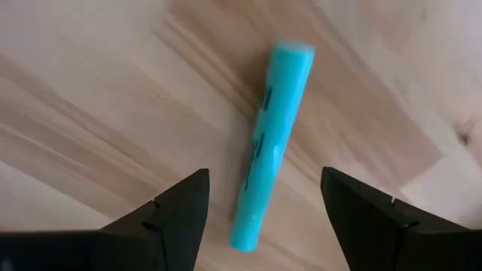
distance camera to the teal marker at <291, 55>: 10.9 cm
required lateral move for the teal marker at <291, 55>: right
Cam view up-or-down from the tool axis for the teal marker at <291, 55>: up
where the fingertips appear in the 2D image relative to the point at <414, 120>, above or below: below
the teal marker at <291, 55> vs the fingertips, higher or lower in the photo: higher
